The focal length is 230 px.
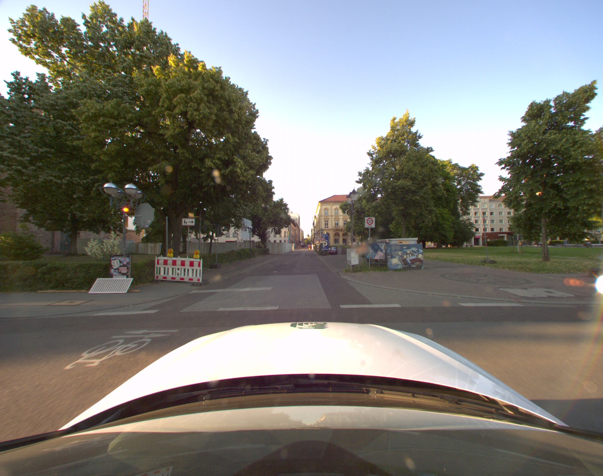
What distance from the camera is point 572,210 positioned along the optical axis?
11.6 meters

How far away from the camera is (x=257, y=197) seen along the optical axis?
12982mm

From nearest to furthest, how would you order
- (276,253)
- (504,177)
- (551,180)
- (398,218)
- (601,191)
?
(601,191) < (551,180) < (504,177) < (398,218) < (276,253)

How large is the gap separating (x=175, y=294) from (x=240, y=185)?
6.15 metres

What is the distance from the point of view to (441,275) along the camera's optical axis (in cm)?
1030

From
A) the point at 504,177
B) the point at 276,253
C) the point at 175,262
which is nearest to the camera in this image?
the point at 175,262

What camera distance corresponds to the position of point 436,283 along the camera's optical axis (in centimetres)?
857

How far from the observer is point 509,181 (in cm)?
1504

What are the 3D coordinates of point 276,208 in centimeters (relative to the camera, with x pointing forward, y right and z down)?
(3645, -477, -443)

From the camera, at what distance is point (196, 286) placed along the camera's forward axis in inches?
363

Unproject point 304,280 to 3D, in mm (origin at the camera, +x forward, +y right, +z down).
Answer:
(9895, -42, 1911)

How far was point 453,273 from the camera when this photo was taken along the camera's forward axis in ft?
35.6

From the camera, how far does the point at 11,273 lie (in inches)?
318

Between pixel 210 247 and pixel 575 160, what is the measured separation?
40.4m

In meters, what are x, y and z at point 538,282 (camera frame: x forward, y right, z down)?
(8.29, 8.54, 1.66)

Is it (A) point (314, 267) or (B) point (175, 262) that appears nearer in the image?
(B) point (175, 262)

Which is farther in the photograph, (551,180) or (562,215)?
(562,215)

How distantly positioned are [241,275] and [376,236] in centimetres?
3869

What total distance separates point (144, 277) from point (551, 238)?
2124 cm

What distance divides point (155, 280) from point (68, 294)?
2634mm

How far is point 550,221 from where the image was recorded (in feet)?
44.2

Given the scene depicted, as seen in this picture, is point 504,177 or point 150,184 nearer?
point 150,184

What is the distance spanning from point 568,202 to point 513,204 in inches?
91.1
